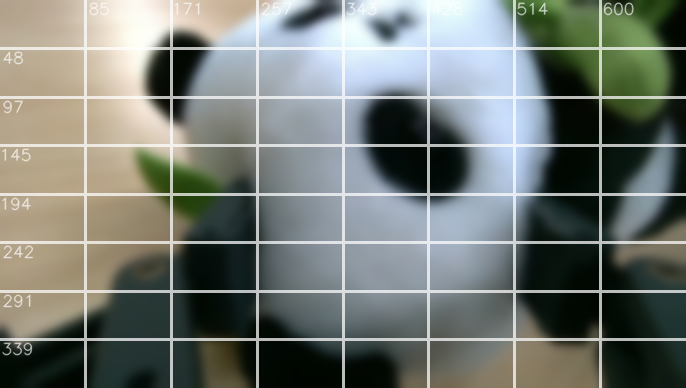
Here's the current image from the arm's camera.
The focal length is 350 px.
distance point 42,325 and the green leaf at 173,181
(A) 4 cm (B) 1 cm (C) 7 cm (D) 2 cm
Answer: C
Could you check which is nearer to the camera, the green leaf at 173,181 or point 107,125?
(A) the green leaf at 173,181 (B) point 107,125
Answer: A
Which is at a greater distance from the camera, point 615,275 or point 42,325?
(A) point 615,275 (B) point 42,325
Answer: B
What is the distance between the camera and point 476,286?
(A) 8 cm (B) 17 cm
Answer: A
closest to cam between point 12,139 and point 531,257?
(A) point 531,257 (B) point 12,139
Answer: A
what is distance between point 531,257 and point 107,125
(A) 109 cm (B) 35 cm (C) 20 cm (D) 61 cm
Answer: C
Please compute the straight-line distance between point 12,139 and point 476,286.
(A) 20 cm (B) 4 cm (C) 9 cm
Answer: A
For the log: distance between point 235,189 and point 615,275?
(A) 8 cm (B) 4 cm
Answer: A
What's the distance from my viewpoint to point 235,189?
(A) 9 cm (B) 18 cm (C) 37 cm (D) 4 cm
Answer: A
